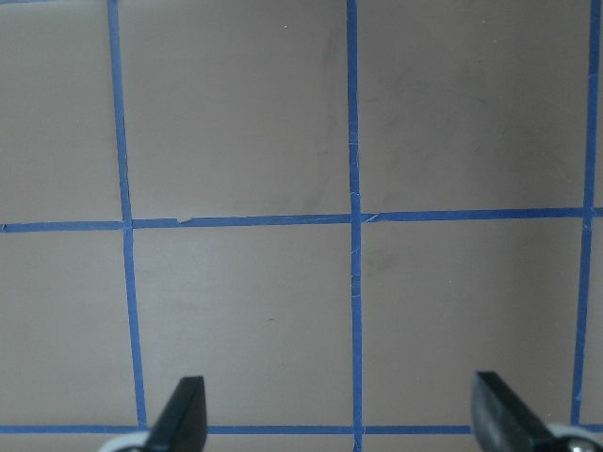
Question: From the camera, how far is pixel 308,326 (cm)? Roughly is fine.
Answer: Approximately 48 centimetres.

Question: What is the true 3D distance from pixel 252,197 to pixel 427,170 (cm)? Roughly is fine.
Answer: Around 18 centimetres, point to point.

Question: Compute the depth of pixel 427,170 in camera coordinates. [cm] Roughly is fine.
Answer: About 45 centimetres.

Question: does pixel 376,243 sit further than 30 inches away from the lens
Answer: No.

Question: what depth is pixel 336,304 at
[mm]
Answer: Roughly 472 millimetres.

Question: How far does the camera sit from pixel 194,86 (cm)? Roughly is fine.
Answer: That's 45 centimetres.

